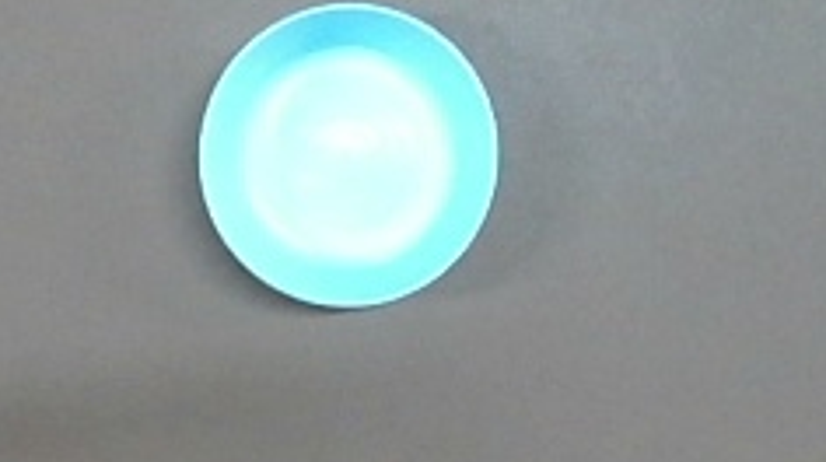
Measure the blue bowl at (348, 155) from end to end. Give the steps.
Actual size ≈ 12.6 cm
Edge pixels: (348, 5), (348, 309)
Size in the image = 309 − 5 = 304 px
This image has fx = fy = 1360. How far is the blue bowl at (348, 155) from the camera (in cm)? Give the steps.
Distance from the camera = focal length × actual size ÷ size in the image = 1360 × 12.6 ÷ 304 = 56.4 cm
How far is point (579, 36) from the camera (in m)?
0.576
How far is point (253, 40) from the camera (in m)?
0.560
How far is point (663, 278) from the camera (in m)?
0.592
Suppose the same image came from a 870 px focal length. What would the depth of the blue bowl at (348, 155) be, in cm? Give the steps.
Distance from the camera = focal length × actual size ÷ size in the image = 870 × 12.6 ÷ 304 = 36.1 cm
